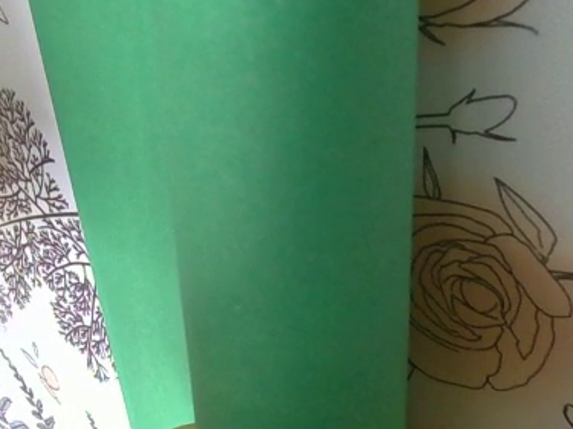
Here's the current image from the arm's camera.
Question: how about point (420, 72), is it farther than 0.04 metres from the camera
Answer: Yes

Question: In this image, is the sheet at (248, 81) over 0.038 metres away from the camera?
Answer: Yes

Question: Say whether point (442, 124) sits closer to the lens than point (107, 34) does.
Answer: Yes

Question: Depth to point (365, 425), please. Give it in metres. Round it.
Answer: 0.06

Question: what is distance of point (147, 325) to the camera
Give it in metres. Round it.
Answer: 0.12

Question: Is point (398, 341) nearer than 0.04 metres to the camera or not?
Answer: No

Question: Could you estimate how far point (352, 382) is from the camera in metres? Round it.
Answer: 0.06

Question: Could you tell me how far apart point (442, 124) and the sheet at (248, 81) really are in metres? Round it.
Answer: 0.03

